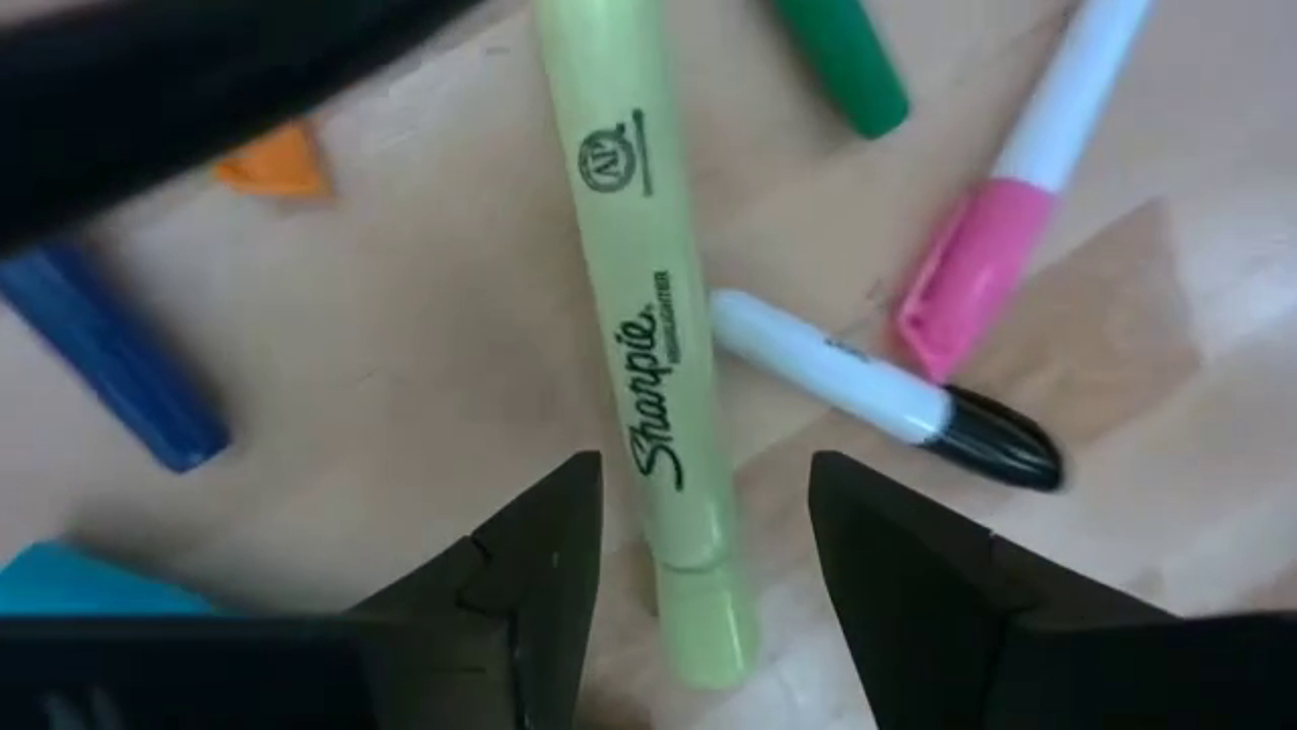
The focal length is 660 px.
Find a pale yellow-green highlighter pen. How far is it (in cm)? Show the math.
Position in the image: (645, 345)
Endpoints: (604, 347), (710, 331)
Apparent size = √((710 - 604)² + (347 - 331)²) = 107 px
Physical size ≈ 1.7 cm
Depth = focal length × physical size / apparent size = 660 × 1.7 / 107 = 10.5 cm
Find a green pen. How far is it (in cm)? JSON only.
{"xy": [852, 63], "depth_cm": 10.3}
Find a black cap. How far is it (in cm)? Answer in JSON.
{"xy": [1002, 441], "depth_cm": 12.9}
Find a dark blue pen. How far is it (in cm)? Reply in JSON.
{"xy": [112, 353], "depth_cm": 9.0}
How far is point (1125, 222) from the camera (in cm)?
13.5
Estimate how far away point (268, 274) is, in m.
0.098
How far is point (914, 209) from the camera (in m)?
0.122
